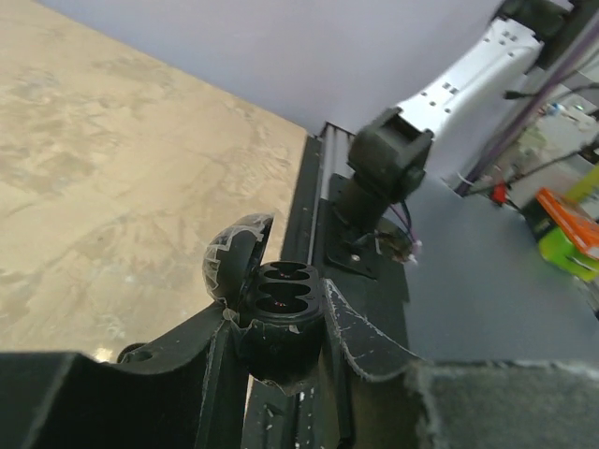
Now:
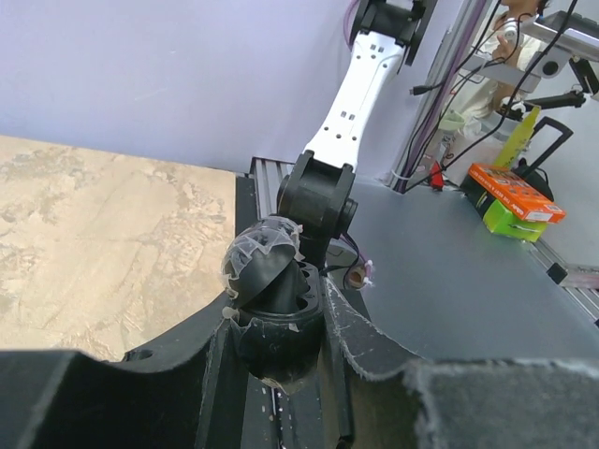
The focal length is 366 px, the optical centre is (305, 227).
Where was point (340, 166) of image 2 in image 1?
[421, 129]
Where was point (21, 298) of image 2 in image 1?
[102, 170]
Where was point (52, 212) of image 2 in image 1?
[140, 111]
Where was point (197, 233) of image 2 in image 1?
[263, 168]
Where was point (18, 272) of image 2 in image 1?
[102, 148]
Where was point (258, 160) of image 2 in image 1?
[330, 126]
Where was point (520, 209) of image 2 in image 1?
[583, 241]
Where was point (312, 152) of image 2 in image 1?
[399, 109]
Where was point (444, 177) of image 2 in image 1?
[506, 195]
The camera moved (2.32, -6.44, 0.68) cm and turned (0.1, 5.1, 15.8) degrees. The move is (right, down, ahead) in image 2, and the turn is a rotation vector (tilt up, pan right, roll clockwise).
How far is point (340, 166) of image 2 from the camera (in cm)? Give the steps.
Same point in image 1: (421, 129)
Lens distortion: small
Without the rotation = (421, 129) rotated by (-0.1, -5.1, -15.8) degrees = (356, 109)
Disparity in y = 109 - 166 = -57 px
Pixels from centre = 109 - 227 = -118 px
Depth = (focal length * move down - pixels from centre * move ahead) / disparity = (366 * (-6.44) - (-118) * 0.68) / (-57) = (-2357.04 - (-80.24)) / (-57) = -2276.8 / (-57) = 39.9 cm
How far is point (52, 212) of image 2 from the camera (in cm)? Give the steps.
Same point in image 1: (140, 111)
Lens distortion: small
Without the rotation = (140, 111) rotated by (-0.1, -5.1, -15.8) degrees = (72, 162)
Disparity in y = 162 - 212 = -50 px
Pixels from centre = 162 - 227 = -65 px
Depth = (focal length * move down - pixels from centre * move ahead) / disparity = (366 * (-6.44) - (-65) * 0.68) / (-50) = (-2357.04 - (-44.2)) / (-50) = -2312.84 / (-50) = 46.3 cm
